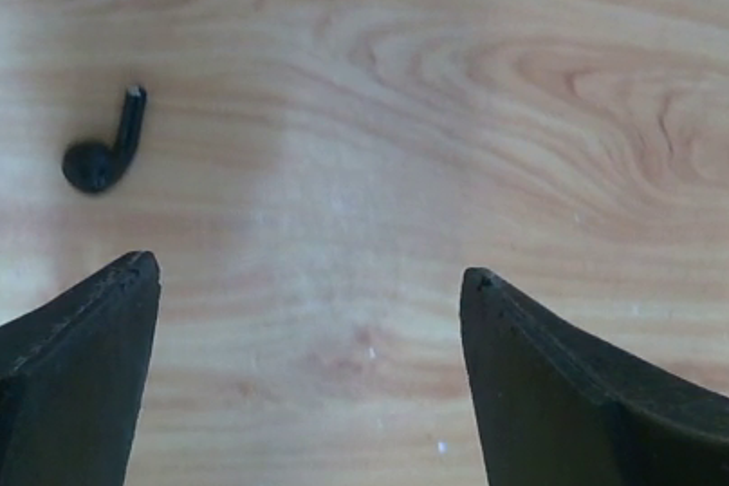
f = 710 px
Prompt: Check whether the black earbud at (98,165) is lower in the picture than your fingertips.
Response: No.

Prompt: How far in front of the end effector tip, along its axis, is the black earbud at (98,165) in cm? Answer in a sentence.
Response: In the gripper's forward direction, the gap from the tips to the black earbud at (98,165) measures 4.6 centimeters.

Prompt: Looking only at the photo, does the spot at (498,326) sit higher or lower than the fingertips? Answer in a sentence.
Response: The spot at (498,326) is lower in the photo.

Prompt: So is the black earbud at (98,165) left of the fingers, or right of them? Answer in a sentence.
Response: Relative to the end effector, the black earbud at (98,165) falls on the left.

